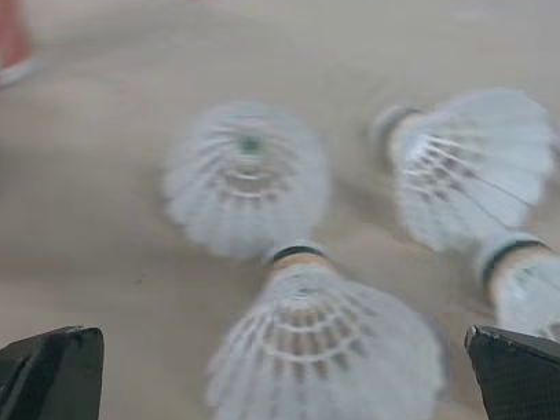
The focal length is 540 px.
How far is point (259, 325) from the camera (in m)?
0.189
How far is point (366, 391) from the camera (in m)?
0.172
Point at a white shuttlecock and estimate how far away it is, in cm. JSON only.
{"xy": [246, 187], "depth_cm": 22.3}
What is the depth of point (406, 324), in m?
0.188
